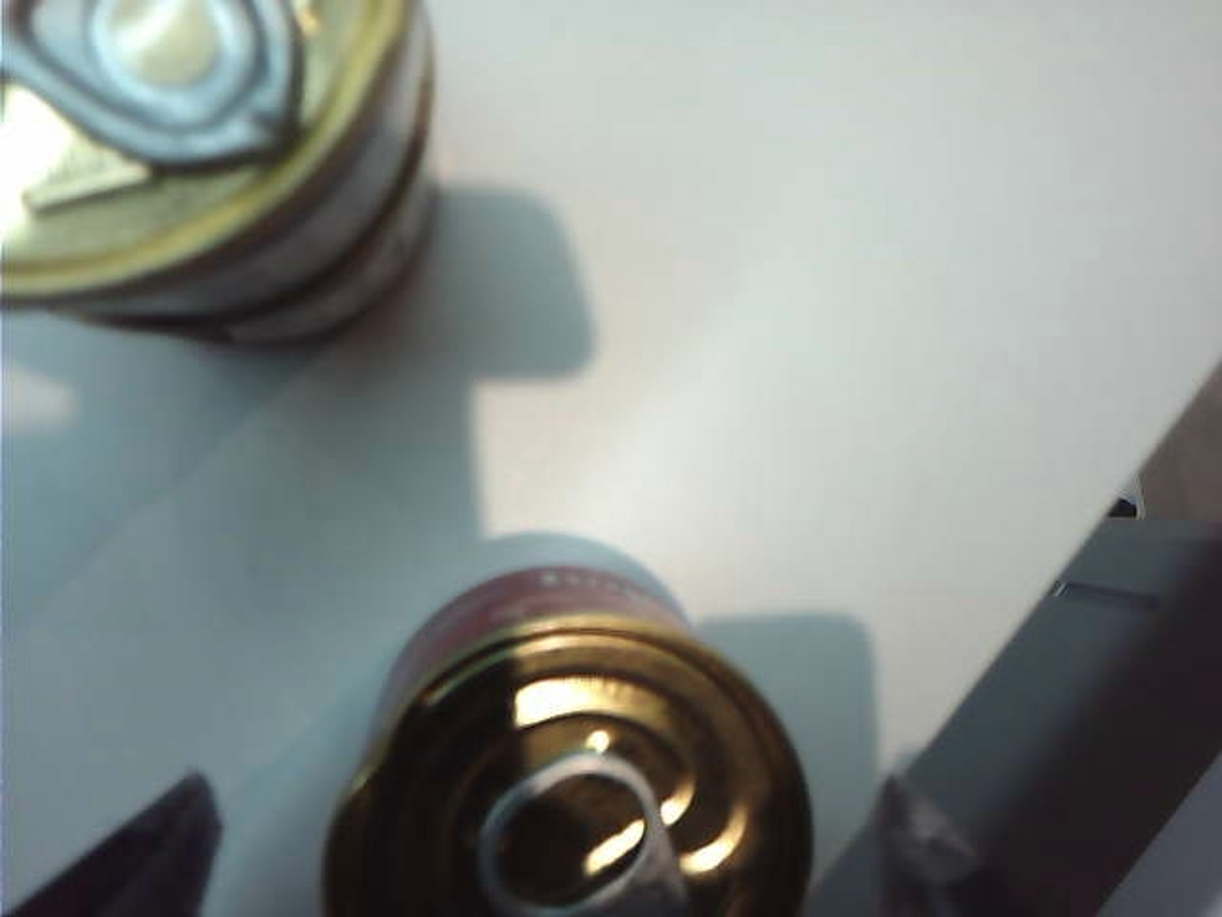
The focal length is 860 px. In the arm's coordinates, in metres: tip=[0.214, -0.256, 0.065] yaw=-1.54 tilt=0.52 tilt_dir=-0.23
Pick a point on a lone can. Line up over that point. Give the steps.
Lone can: pixel (573, 774)
Spot straight below the gripper: (541, 803)
Gap right in the picture ≈ 0.003 m
Gap up in the picture ≈ 0.004 m
Picture right, in the arm's axes = (cos(yaw), sin(yaw)) = (cos(-1.54), sin(-1.54)) = (0.031, -1.000)
Picture up, in the arm's axes = (-sin(yaw), cos(yaw)) = (1.000, 0.031)
Move = gap right × picture right + gap up × picture up = 0.003 × (0.031, -1.000) + 0.004 × (1.000, 0.031) = (0.004, -0.003) m
New position = tip + move = (0.214, -0.256) + (0.004, -0.003) = (0.218, -0.259) m
Distance to move = √(0.004² + (-0.003)²) = 0.005 m
Lined up to begin with (within 0.02 m)? 0.005 < 0.02, so yes
